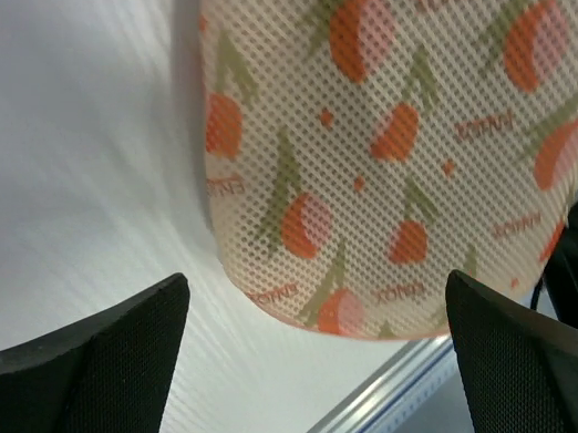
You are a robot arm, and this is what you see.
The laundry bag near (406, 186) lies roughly 5.0 cm from the fingertips.
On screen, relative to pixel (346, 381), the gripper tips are higher.
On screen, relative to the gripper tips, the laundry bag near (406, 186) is higher.
